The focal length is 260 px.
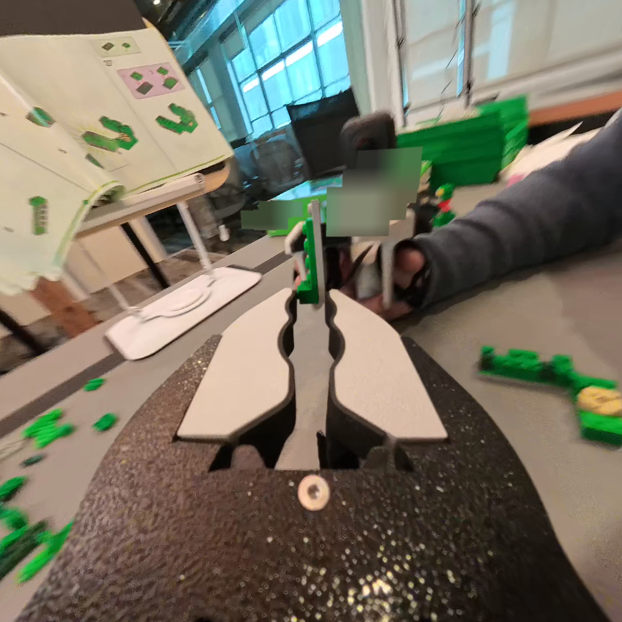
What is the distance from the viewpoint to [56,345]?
2.13 m

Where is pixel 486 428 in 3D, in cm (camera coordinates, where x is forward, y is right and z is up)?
(6.5, 4.4, -2.9)

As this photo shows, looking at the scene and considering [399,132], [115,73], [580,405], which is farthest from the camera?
[399,132]

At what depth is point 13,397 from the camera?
0.34 m

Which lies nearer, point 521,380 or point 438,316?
point 521,380

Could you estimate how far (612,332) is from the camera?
7.61 inches

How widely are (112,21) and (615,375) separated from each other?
0.63 meters

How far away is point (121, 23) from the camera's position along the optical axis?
336mm

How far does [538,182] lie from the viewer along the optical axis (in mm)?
257

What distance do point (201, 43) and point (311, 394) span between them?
6.45 metres

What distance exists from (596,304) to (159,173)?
1.622ft

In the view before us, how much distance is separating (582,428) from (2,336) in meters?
4.12

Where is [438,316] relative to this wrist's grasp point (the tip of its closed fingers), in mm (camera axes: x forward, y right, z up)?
(112, 125, -15)

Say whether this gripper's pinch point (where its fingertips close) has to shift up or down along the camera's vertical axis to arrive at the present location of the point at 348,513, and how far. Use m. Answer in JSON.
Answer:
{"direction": "down", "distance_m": 0.045}

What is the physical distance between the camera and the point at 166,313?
40.9 centimetres

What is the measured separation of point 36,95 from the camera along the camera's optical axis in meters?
0.28

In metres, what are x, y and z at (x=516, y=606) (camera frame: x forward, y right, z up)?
(0.038, 0.030, -0.043)

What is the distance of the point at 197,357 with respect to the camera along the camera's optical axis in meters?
0.09

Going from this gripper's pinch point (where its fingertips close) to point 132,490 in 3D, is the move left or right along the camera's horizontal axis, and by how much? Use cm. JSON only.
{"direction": "left", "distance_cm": 3.6}

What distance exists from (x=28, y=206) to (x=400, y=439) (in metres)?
0.36

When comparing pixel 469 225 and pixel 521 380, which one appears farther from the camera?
pixel 469 225

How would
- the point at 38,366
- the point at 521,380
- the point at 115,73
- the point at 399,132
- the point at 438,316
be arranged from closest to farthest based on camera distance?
the point at 521,380 < the point at 438,316 < the point at 115,73 < the point at 38,366 < the point at 399,132

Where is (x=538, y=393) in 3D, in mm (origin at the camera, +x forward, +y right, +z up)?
(171, 149, -54)

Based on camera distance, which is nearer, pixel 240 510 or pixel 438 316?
pixel 240 510

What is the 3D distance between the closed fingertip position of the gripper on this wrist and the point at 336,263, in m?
0.07

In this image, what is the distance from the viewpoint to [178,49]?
443.7cm

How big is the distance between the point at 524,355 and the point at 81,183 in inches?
16.01
